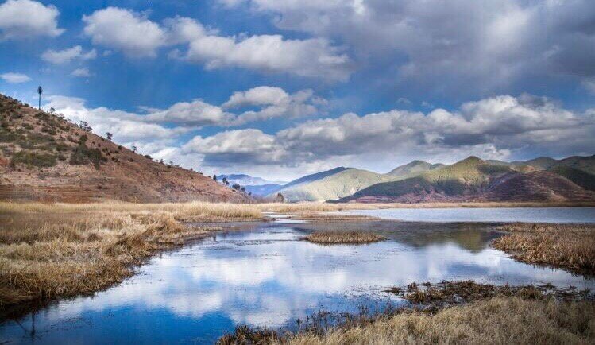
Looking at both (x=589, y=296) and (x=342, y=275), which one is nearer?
(x=589, y=296)

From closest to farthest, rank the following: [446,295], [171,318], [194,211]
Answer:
[171,318] < [446,295] < [194,211]

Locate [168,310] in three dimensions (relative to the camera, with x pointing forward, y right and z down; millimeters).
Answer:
(15977, -4869, 5215)

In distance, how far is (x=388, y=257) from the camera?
29.1 m

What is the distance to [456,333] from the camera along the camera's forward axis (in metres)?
11.2

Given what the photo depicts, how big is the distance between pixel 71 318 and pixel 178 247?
20.0m

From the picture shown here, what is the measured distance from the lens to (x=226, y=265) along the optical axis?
1011 inches

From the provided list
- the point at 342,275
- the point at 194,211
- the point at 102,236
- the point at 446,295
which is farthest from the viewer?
the point at 194,211

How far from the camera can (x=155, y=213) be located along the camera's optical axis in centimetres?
5100

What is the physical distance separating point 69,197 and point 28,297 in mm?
59578

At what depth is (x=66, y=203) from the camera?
6247 cm

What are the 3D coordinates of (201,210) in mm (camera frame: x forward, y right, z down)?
(69125, -15736, 6178)

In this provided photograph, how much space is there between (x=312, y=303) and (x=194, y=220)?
48701 millimetres

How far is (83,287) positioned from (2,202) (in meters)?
39.4

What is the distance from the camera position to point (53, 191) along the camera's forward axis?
68.8 m

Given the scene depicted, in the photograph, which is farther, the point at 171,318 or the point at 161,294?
the point at 161,294

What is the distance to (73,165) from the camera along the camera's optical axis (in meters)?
78.9

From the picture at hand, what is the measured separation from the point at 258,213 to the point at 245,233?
25.7 metres

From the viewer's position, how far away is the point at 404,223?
63469 millimetres

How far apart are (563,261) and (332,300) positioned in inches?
675

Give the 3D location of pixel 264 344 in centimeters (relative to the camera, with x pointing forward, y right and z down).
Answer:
(1161, -90, 473)

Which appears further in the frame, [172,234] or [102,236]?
[172,234]

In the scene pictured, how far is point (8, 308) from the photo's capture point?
1535 cm
